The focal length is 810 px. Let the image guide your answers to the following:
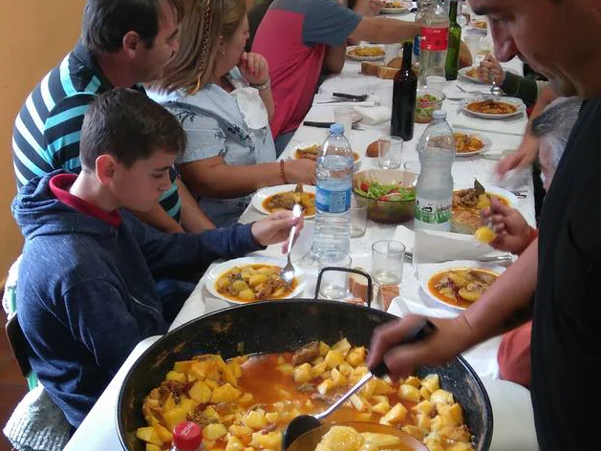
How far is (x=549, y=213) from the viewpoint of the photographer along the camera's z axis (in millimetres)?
1047

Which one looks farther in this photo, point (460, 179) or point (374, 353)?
point (460, 179)

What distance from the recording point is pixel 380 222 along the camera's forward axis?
2.16 metres

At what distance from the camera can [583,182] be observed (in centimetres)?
94

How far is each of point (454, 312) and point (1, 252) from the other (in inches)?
88.5

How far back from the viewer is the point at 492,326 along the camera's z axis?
50.4 inches

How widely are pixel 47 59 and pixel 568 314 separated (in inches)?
123

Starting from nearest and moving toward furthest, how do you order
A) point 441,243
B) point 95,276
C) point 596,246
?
point 596,246
point 95,276
point 441,243

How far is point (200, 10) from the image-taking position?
2564mm

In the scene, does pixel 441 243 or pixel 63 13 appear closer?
pixel 441 243

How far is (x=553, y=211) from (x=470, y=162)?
1628 millimetres

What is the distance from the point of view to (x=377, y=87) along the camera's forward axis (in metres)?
3.53

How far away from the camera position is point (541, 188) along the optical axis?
3006 millimetres

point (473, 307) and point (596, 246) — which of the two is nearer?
point (596, 246)

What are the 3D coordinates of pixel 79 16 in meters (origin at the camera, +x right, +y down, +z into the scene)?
(-1.05, -0.99, 3.82)

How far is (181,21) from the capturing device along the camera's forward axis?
255 centimetres

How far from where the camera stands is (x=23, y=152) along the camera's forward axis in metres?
2.27

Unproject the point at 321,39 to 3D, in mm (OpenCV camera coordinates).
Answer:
(88, -798, 3517)

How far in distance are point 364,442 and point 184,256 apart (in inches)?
43.3

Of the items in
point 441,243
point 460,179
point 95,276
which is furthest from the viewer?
point 460,179

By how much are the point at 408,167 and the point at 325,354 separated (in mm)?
1252

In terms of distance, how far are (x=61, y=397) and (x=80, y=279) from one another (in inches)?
11.3

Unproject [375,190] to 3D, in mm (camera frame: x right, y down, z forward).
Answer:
(200, -93, 2185)
